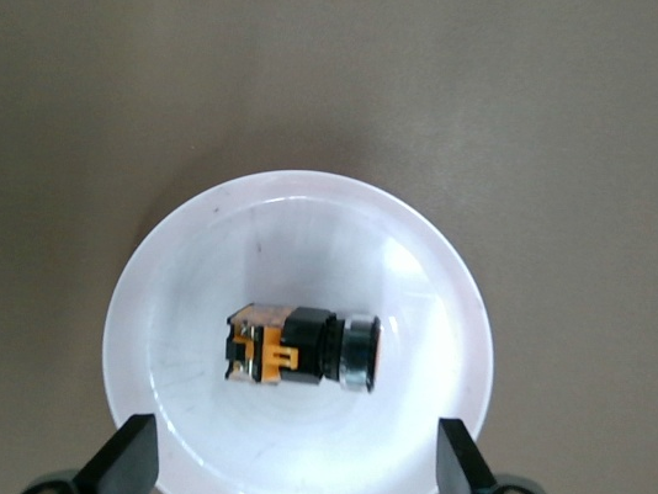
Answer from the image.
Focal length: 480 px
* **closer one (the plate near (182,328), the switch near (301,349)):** The switch.
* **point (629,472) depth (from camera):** 24.7 cm.
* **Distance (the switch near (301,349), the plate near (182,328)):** 7.1 cm.
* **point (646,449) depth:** 24.5 cm.
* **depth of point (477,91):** 22.9 cm.
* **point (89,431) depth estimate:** 25.2 cm.
